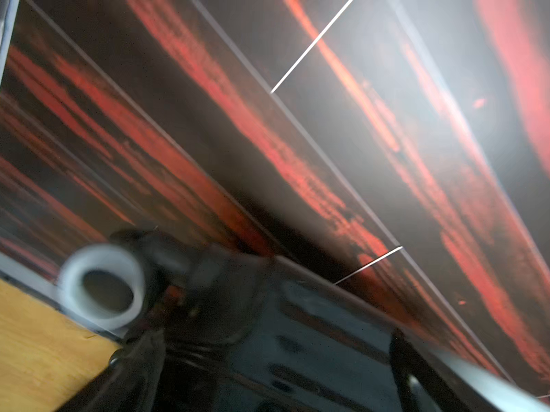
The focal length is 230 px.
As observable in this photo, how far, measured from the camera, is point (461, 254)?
299 millimetres

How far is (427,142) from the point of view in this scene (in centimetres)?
24.0

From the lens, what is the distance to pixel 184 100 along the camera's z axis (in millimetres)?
240

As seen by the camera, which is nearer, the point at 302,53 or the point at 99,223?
the point at 302,53

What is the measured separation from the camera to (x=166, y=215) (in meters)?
0.311

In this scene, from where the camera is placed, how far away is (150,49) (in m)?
0.220

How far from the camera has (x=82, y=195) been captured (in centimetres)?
30.6

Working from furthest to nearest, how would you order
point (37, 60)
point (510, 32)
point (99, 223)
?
point (99, 223) > point (37, 60) > point (510, 32)

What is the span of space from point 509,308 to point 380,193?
10.17 inches

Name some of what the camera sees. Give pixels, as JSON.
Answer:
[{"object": "white-ringed wheel", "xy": [101, 288]}]

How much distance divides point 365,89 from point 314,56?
0.056 meters

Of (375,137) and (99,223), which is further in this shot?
(99,223)

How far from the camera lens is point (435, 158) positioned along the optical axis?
247mm

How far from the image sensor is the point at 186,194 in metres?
0.293

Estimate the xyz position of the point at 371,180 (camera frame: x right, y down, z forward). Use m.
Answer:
(0.108, -0.027, 0.264)

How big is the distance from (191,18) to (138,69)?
0.074 meters

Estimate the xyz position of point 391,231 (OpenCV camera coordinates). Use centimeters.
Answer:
(14.3, 3.0, 29.3)

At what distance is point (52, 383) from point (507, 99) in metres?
0.659
